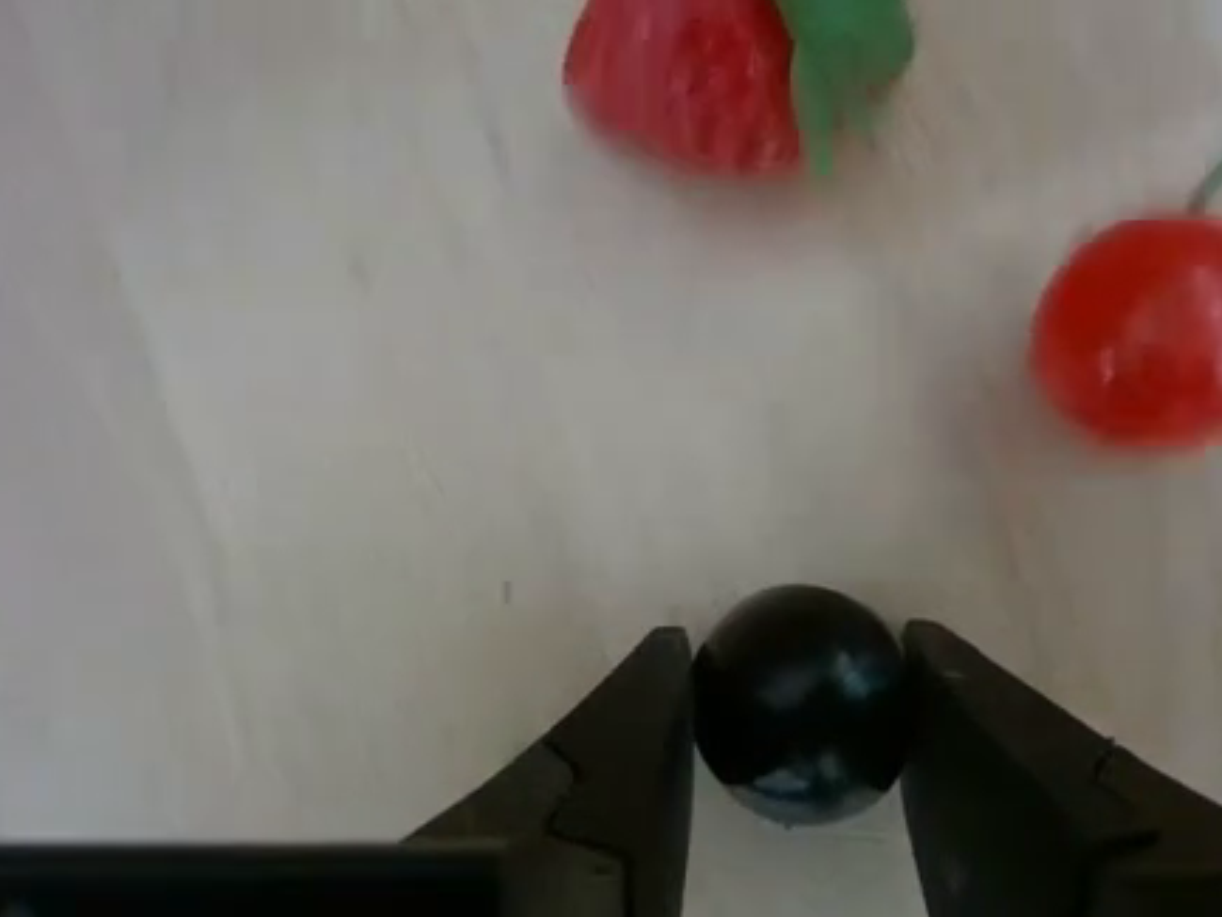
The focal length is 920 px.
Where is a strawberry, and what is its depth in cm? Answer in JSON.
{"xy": [706, 74], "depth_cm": 8.8}
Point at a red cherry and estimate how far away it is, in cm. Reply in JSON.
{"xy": [1164, 328], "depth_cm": 8.2}
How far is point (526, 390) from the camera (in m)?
0.111
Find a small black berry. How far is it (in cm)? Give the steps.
Pixel: (800, 698)
Edge pixels: (804, 585), (804, 825)
Size in the image = 825 - 585 = 240 px
Real size ≈ 2.4 cm
Depth = focal length * real size / size in the image = 920 * 2.4 / 240 = 9.2 cm
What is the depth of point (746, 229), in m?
0.106
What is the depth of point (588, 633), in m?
0.110
